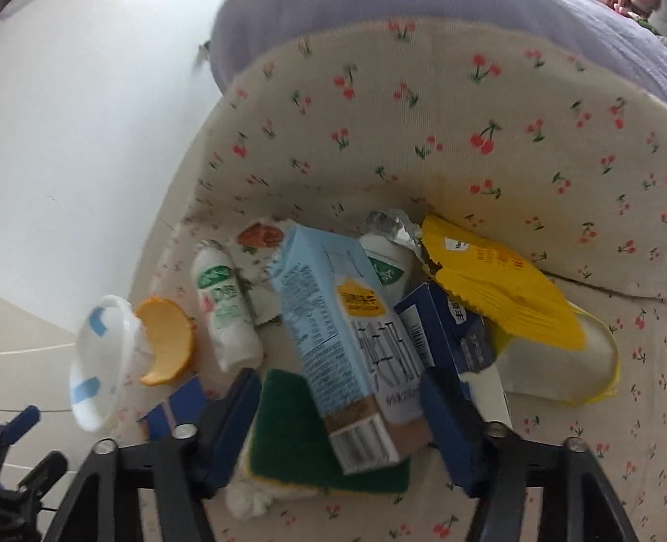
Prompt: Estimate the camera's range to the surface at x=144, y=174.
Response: 70.6 cm from the camera.

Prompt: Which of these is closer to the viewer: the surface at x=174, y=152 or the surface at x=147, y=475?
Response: The surface at x=147, y=475 is nearer the lens.

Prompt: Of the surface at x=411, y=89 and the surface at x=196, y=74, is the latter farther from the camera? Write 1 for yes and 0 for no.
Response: 1

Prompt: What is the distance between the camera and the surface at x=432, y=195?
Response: That's 16.6 cm.

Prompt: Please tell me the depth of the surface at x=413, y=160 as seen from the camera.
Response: 14.7 cm from the camera.

